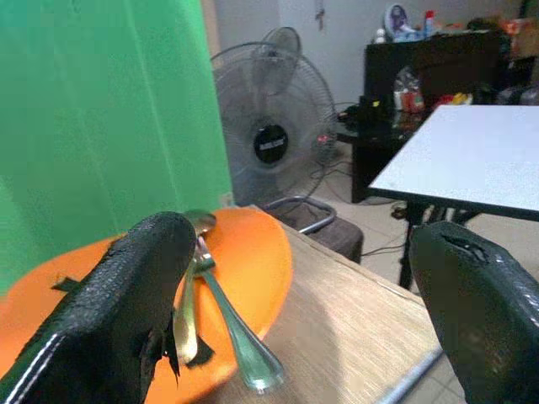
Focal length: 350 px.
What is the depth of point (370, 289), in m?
0.332
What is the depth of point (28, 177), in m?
0.343
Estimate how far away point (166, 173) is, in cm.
43.4
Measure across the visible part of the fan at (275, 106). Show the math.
True size ≈ 39.6 cm
Edge pixels: (265, 42), (292, 201)
Apparent size = √((292 − 265)² + (201 − 42)²) = 161 px
